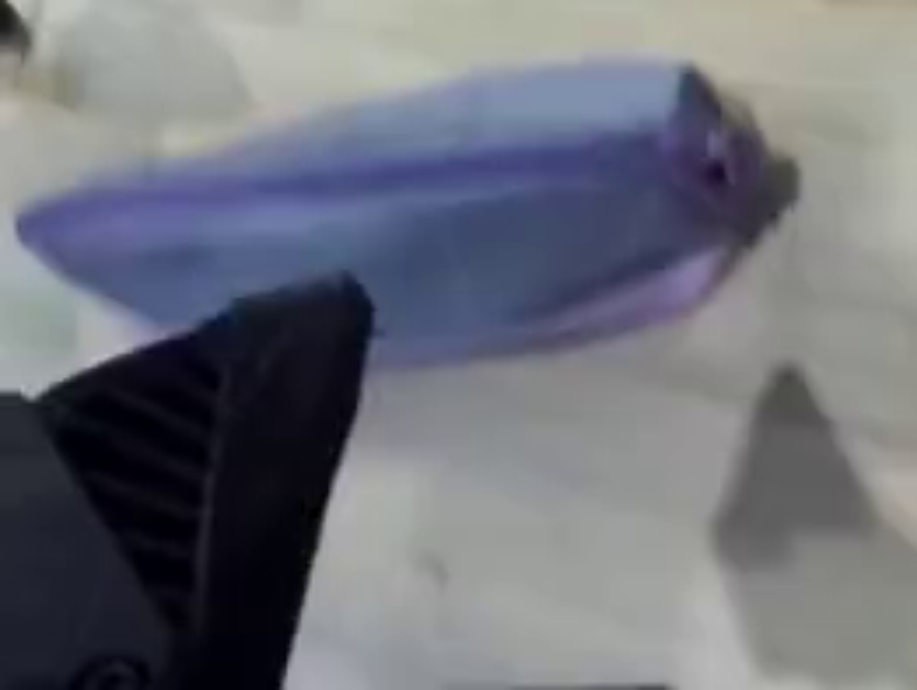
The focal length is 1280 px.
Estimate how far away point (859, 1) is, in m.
0.41
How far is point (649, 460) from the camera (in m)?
0.40
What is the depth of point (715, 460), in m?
0.39
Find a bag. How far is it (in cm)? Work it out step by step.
Pixel: (407, 246)
Edge pixels: (111, 300), (767, 154)
Size in the image = sqrt((767 - 111)**2 + (300 - 154)**2) = 672 px
Actual size ~ 20.5 cm
Depth = focal length * actual size / size in the image = 1280 * 20.5 / 672 = 39.0 cm
